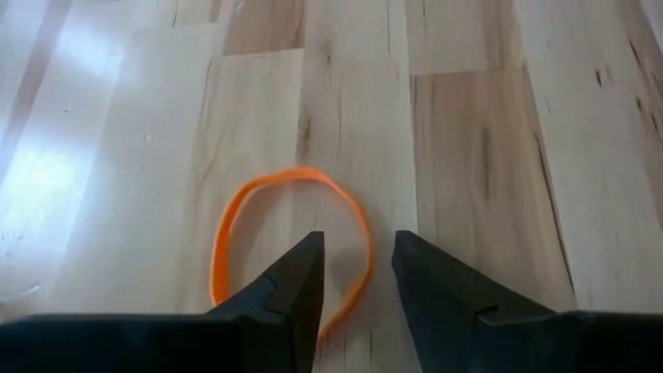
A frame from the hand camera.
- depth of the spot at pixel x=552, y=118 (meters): 0.113
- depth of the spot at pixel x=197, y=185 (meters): 0.128
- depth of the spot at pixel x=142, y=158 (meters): 0.136
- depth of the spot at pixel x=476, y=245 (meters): 0.104
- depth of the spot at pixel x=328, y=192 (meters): 0.118
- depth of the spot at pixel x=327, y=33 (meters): 0.141
